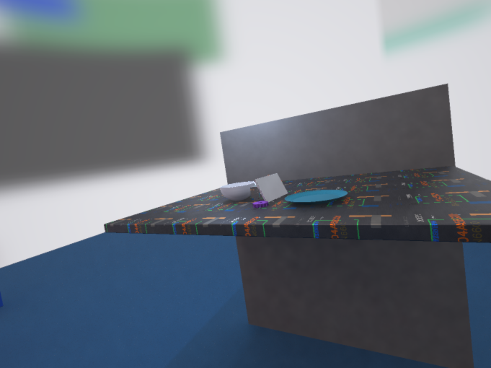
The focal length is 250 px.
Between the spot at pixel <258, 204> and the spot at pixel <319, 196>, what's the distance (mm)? 185
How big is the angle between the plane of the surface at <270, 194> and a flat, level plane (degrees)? 67
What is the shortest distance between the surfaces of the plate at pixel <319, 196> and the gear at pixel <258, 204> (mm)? 50
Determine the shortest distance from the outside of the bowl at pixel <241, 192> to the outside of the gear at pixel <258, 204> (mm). 108
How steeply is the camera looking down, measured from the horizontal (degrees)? 6
